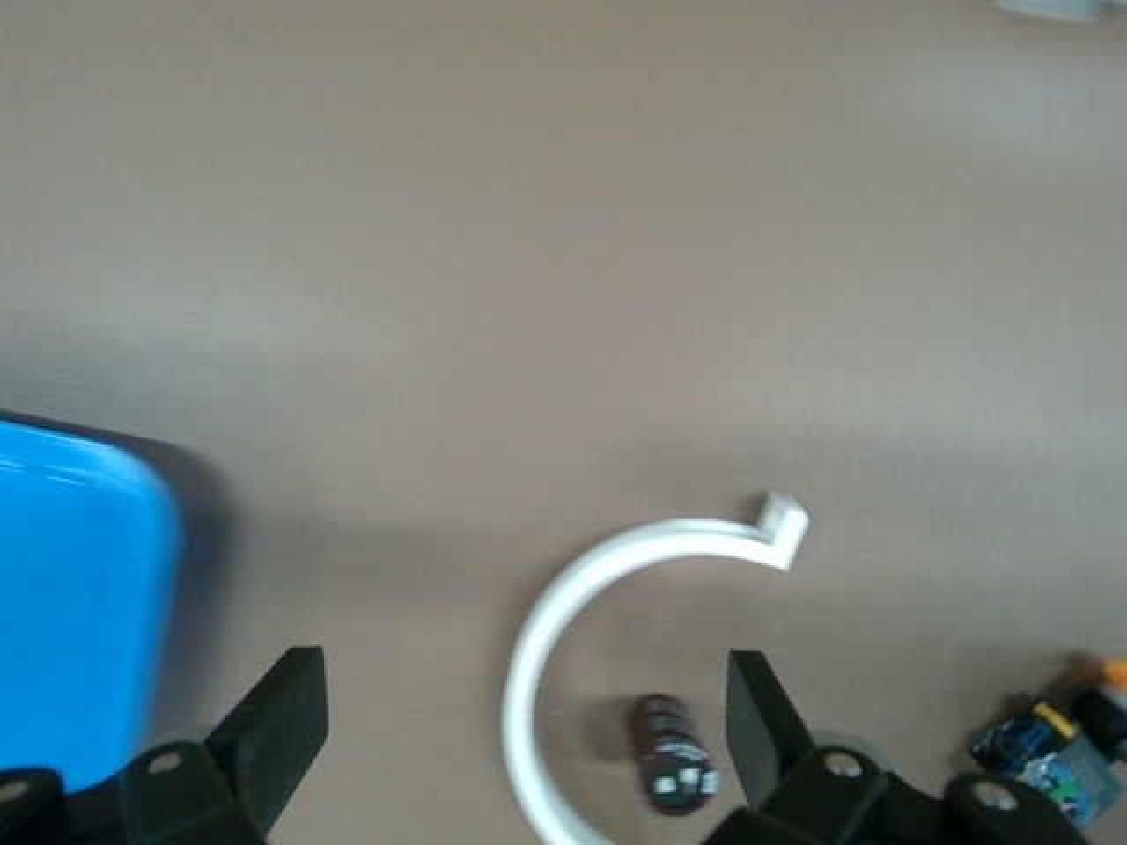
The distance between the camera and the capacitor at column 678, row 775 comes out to 25 cm.
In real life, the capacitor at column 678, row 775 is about 5 cm long.
